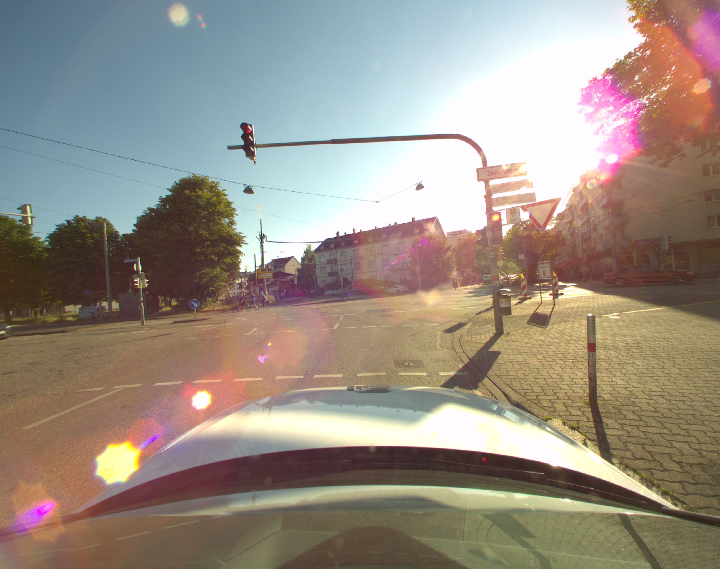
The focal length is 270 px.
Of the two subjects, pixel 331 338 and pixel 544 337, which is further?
pixel 331 338

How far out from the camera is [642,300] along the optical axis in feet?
33.2

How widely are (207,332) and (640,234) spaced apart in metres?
43.9

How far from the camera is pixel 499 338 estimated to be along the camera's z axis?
651 cm

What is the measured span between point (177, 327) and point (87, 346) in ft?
12.4

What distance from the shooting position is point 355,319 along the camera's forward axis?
36.9 ft

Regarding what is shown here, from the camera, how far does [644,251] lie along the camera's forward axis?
31.1 m

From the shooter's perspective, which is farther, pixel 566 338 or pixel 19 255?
pixel 19 255

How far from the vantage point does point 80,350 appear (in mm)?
9227

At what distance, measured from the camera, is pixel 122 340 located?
422 inches

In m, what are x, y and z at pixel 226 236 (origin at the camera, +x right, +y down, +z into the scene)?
(-16.46, -5.45, 31.93)

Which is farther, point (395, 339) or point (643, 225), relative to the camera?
point (643, 225)

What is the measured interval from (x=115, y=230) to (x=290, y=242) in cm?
2857

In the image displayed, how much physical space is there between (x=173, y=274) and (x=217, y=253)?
17.4ft

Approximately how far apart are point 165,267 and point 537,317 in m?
35.3

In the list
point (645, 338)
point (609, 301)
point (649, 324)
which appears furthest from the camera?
point (609, 301)

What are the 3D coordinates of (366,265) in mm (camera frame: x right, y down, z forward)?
(347, -4603, 73438)

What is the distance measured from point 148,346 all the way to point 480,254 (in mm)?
77808

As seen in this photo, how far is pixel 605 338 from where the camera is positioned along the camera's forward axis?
5.42 meters

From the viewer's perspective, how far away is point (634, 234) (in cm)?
3144

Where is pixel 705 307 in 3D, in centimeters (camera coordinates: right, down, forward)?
(950, 68, 751)

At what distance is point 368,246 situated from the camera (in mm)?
72827

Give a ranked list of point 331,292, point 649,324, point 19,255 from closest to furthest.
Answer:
1. point 649,324
2. point 19,255
3. point 331,292
